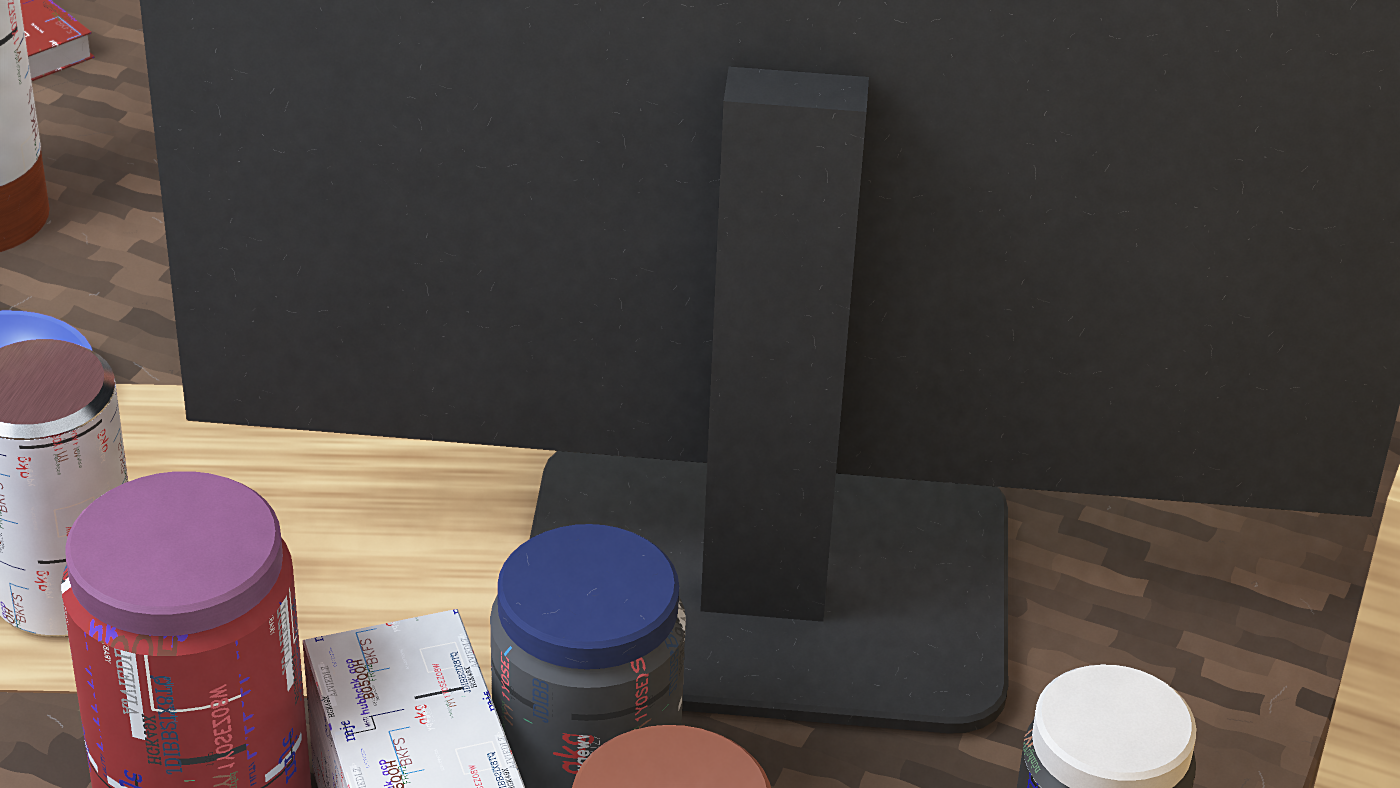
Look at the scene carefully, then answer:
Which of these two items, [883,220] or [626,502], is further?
[626,502]

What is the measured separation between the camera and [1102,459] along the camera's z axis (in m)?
1.177

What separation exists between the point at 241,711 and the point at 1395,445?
606mm

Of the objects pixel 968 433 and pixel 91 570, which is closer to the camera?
pixel 91 570

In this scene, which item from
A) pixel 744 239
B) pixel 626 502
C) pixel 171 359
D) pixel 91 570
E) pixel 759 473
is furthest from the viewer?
pixel 171 359

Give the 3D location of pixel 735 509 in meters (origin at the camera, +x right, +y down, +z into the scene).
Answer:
(0.015, 0.050, 1.178)

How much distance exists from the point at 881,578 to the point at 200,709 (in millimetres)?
343

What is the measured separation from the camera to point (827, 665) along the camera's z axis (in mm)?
1194

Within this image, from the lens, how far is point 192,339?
1.179 metres

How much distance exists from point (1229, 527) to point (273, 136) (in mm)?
491

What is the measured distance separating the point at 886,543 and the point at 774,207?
23.7cm

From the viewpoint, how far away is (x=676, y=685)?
1092mm

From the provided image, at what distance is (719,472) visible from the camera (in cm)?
116.6

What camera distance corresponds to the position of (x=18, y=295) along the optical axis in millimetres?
1400

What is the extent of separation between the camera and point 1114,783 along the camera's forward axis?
97.4 centimetres

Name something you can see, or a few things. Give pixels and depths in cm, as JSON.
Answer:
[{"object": "monitor", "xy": [803, 281], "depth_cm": 109.8}, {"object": "jar", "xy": [185, 637], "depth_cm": 101.4}]

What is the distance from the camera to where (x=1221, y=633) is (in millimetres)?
1234

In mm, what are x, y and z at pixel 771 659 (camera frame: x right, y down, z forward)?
(31, 116, 1196)
